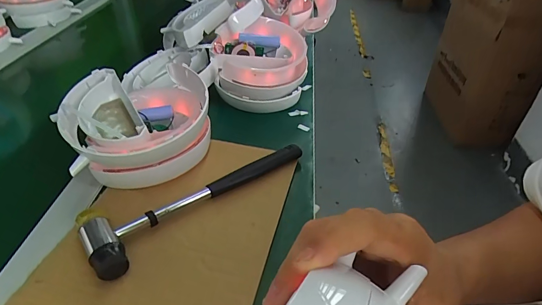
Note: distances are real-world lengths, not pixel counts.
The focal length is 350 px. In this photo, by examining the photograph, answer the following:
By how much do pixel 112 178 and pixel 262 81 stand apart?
246 millimetres

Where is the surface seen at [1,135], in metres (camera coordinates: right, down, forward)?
(-0.556, -0.035, 0.729)

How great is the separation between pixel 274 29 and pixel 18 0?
688 mm

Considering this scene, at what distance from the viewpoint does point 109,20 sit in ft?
3.770

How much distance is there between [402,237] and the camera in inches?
7.25

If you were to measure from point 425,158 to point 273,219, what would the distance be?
4.797ft

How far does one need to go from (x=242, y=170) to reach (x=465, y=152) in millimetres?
1548

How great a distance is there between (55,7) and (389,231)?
3.347 feet

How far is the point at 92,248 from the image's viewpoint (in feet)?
1.039

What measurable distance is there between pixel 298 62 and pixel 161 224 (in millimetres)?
311

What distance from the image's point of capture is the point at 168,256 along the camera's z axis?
337mm

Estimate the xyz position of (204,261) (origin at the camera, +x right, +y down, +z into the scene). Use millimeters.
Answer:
(-63, 103, 335)

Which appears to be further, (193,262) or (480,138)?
(480,138)

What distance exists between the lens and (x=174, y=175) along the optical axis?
413mm

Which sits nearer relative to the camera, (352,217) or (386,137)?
(352,217)

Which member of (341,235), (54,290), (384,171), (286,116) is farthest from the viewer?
(384,171)

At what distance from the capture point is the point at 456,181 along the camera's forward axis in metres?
1.572

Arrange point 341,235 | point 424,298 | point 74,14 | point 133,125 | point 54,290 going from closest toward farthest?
point 341,235 → point 424,298 → point 54,290 → point 133,125 → point 74,14

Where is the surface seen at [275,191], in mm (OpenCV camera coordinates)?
(6, 45, 406)

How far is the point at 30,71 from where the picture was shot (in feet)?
2.830

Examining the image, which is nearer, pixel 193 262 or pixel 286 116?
pixel 193 262

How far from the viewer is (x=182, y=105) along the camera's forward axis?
0.481 meters

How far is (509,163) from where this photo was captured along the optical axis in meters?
1.521
